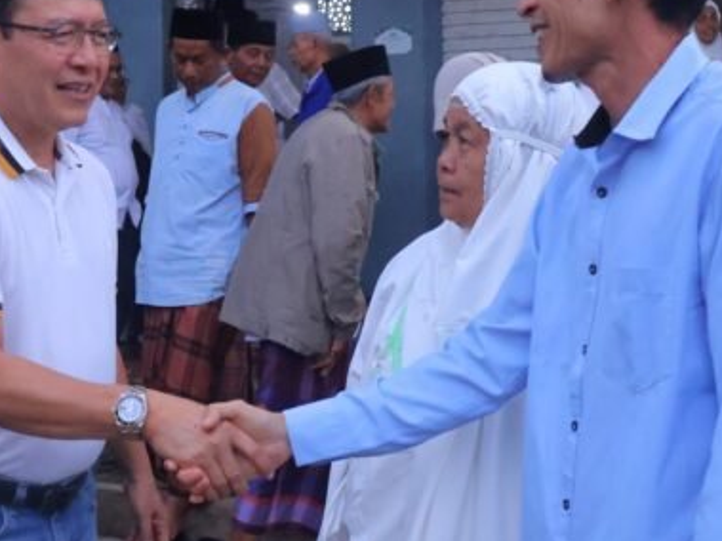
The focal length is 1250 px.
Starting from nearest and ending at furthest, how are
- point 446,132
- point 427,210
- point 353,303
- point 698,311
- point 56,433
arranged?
point 698,311 → point 56,433 → point 446,132 → point 353,303 → point 427,210

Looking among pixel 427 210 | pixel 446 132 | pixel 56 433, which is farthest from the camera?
pixel 427 210

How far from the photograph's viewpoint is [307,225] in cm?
456

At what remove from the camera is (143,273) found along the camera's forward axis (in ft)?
17.2

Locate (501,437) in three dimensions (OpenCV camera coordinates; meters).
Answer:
(0.27, 0.32, 2.44)

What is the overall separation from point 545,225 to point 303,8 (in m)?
10.7

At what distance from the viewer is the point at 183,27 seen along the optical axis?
5.30m

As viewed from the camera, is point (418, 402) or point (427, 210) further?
point (427, 210)

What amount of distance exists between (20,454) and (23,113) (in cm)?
61

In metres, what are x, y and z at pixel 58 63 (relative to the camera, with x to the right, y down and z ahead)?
(-0.54, -0.37, 2.20)

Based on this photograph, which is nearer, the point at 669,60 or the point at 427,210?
the point at 669,60

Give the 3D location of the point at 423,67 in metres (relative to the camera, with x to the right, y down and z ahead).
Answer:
(0.36, -1.18, 7.34)

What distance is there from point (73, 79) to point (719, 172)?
1.16 metres

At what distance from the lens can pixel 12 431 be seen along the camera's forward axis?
2.08 meters

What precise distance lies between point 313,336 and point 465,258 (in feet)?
6.47

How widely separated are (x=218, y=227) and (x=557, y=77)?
3377 mm

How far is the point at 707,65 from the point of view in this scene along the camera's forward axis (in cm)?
178

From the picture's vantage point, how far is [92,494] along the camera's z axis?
2.50 metres

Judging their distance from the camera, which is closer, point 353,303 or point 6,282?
point 6,282

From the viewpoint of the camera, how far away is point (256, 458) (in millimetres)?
2336

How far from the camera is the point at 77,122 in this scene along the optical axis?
2.27m

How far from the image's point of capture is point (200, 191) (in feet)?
16.9

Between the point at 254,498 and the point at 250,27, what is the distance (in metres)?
2.62
